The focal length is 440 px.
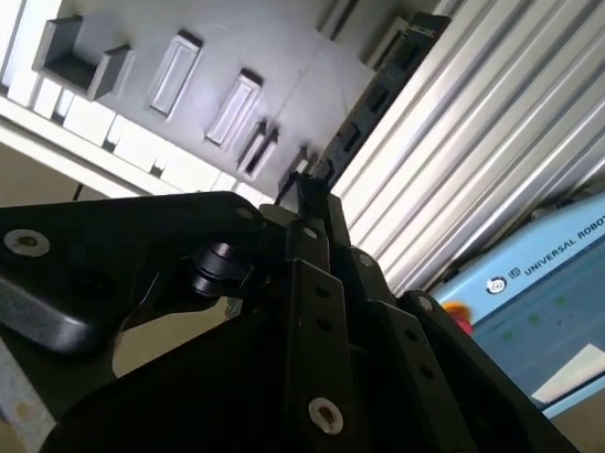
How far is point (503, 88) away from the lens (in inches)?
12.69

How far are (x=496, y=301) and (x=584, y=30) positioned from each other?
215 mm

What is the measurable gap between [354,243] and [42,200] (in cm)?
26.4

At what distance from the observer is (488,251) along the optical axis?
0.360 metres

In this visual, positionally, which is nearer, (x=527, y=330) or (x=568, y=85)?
(x=568, y=85)

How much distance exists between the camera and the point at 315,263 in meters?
0.106

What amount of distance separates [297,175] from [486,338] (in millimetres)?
315

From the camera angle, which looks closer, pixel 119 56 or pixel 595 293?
pixel 119 56

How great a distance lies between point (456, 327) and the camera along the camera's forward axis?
0.361 feet

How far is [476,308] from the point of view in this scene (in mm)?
374

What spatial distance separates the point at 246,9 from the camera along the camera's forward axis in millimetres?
283

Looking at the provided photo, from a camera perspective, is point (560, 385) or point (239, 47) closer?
point (239, 47)

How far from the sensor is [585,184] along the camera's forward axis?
0.364m

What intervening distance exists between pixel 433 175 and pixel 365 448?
0.313 metres

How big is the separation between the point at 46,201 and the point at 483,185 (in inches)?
14.16

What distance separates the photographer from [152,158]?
337mm

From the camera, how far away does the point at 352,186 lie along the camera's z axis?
1.170 feet

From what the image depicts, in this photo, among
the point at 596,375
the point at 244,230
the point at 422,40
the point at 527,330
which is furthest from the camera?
the point at 596,375

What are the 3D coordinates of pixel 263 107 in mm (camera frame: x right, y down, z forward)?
(-28, -86, 314)

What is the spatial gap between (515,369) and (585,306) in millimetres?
89

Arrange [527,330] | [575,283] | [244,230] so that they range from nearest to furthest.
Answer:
[244,230] → [575,283] → [527,330]

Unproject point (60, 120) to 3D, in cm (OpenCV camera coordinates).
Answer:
(-18.2, -7.9, 32.2)

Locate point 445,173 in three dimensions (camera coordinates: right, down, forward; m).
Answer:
(0.115, -0.043, 0.354)
